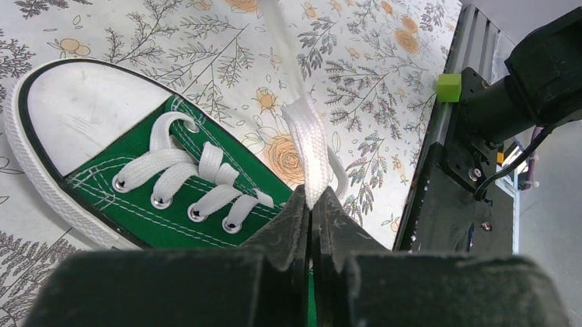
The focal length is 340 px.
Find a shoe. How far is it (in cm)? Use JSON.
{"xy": [137, 168], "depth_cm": 15.2}
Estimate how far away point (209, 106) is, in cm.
24.5
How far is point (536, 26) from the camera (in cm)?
59.3
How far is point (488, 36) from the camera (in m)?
0.57
